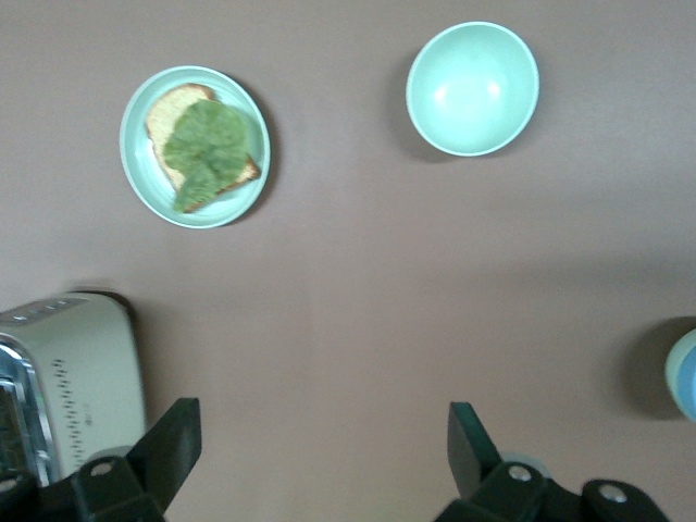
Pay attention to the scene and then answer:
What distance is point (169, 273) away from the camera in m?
0.60

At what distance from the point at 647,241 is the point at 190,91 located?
22.99 inches

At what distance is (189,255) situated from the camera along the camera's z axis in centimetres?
58.7

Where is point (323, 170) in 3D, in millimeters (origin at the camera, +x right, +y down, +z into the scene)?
(-35, -121, 536)

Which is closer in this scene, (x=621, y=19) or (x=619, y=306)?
(x=621, y=19)

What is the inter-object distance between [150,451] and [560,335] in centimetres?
53.5

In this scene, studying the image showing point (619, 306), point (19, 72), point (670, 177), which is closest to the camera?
point (670, 177)

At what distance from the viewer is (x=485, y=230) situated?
524mm

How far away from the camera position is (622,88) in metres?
0.47

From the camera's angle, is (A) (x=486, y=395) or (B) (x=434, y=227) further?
(A) (x=486, y=395)

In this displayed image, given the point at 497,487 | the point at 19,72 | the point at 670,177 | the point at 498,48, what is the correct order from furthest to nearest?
the point at 19,72
the point at 670,177
the point at 498,48
the point at 497,487

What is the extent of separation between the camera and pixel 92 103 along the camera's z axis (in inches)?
21.93

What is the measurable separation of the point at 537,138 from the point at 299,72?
29.7cm

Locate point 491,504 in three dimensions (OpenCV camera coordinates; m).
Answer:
(0.031, 0.053, 0.092)

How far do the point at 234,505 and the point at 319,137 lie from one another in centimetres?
58.3

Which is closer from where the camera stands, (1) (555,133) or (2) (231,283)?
(1) (555,133)

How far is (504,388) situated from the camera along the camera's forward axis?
1.852ft

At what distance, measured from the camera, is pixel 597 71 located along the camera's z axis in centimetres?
47.0

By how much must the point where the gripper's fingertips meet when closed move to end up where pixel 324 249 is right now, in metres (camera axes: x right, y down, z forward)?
(-0.025, -0.084, 0.393)

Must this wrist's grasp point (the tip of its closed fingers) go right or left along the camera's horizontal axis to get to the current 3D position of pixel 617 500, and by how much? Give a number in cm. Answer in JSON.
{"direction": "right", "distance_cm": 6.9}

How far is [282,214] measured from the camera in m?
0.56

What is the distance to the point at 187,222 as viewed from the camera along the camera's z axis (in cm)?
55.5

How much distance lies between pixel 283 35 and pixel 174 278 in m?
0.35

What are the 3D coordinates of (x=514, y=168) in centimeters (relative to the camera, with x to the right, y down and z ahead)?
(19.6, -11.7, 50.4)

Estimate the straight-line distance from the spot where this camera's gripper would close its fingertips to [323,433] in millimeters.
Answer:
492

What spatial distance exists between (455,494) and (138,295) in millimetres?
545

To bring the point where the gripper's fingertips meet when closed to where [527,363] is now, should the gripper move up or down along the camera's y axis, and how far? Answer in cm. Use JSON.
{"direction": "down", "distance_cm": 6.7}
